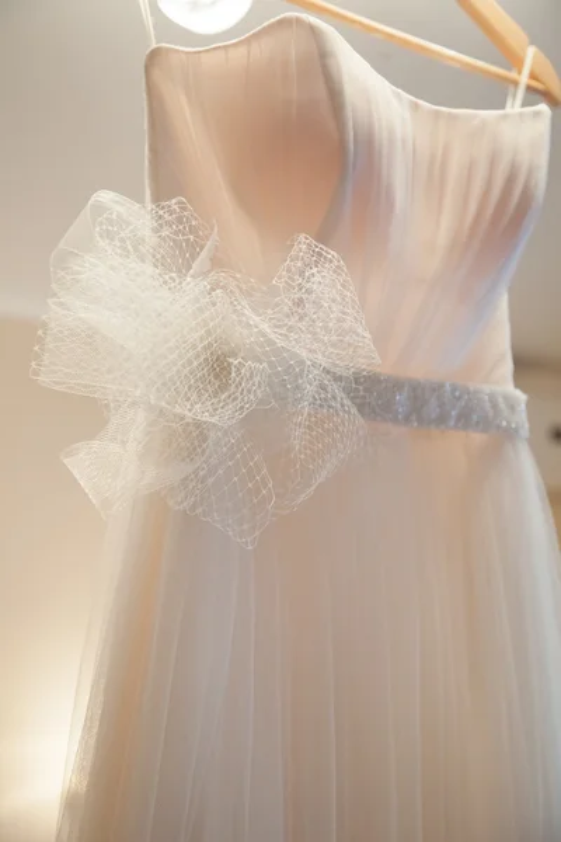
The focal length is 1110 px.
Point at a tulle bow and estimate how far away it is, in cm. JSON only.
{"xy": [202, 366], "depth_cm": 84.1}
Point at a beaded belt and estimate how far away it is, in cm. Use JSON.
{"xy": [439, 404], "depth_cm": 96.0}
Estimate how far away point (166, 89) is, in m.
0.956
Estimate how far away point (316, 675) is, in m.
0.853
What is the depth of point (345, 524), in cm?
90.5
